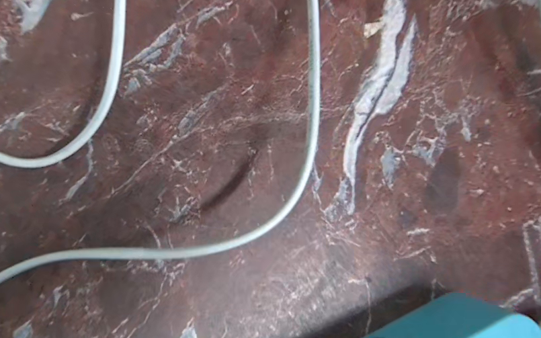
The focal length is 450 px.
How far is the surface at [121, 115] from where the picture was taken? Round it. Write numbers in words.
=> seven inches
What's the z-distance of the surface at [148, 195] from the camera? Round it. Write numbers in words.
=> seven inches
The surface at [185, 317] vs the surface at [397, 278], which is nearer the lens?
=> the surface at [185, 317]
Depth estimate for the surface at [314, 280], please. Round it. Write numbers in words.
=> eight inches
What's the distance to the surface at [338, 119] from the camera position? Round it. Write numbers in words.
=> eight inches
